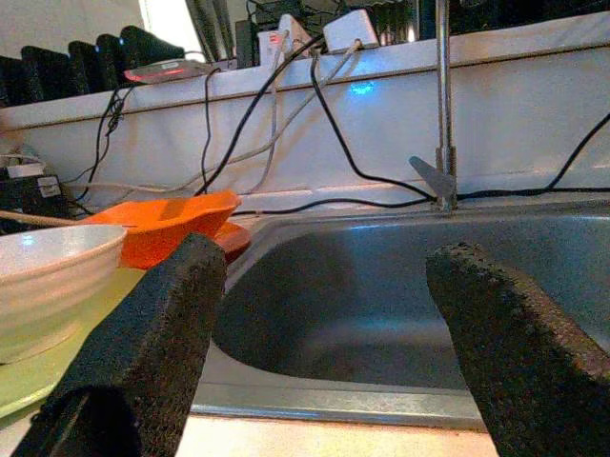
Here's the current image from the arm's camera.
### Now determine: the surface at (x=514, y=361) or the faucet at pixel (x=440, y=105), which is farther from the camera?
The faucet at pixel (x=440, y=105).

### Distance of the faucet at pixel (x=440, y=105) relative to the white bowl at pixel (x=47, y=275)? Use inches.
Around 18.9 in.

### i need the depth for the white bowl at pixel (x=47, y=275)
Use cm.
Around 21.5 cm.

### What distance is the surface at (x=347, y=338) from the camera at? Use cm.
Around 54.0 cm.

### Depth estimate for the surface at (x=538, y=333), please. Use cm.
Around 6.4 cm.

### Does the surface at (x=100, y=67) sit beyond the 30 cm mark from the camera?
Yes.

